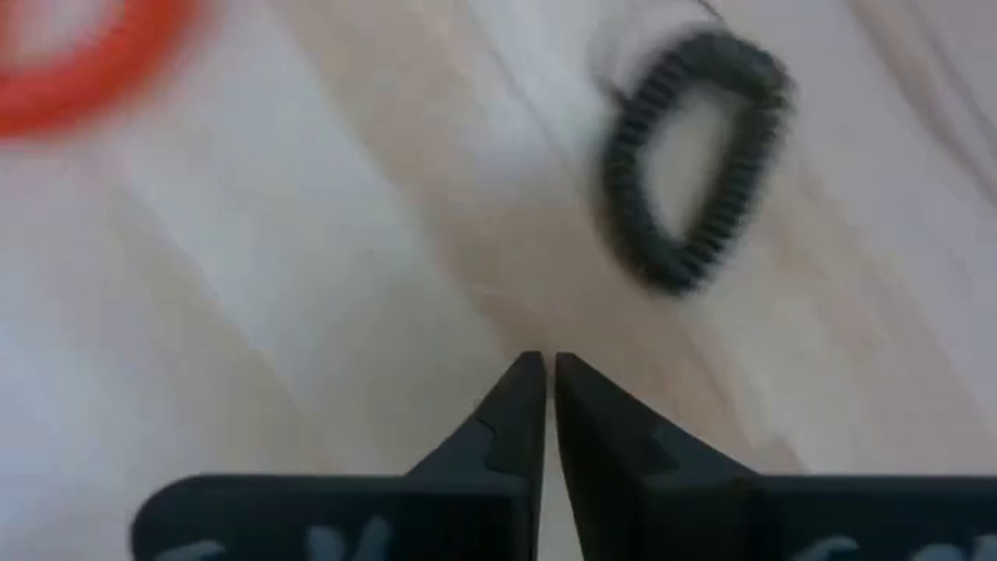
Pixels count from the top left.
Q: Does the black coil fit in 0.6 inches of space side to side? True or false?
A: False.
Q: Measure longest side of the black coil.
A: About 2.2 inches.
Q: Estimate how far the black coil near 714,59 lies from the orange keychain near 53,94 in the physical scene.
A: About 5.3 inches.
